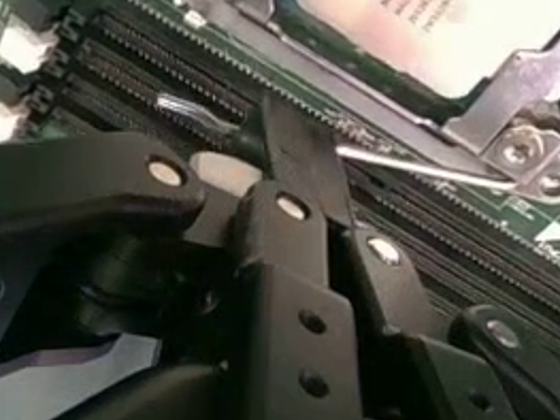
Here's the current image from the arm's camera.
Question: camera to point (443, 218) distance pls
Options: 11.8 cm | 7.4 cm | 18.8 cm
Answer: 18.8 cm

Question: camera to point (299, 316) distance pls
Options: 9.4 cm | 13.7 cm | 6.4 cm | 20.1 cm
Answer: 9.4 cm

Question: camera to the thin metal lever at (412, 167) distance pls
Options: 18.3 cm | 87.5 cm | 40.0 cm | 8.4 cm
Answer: 18.3 cm

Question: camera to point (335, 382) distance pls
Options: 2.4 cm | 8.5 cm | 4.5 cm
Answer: 8.5 cm

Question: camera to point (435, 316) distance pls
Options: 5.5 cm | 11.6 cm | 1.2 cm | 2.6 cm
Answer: 11.6 cm

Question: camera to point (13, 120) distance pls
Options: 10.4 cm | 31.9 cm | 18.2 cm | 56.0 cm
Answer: 18.2 cm

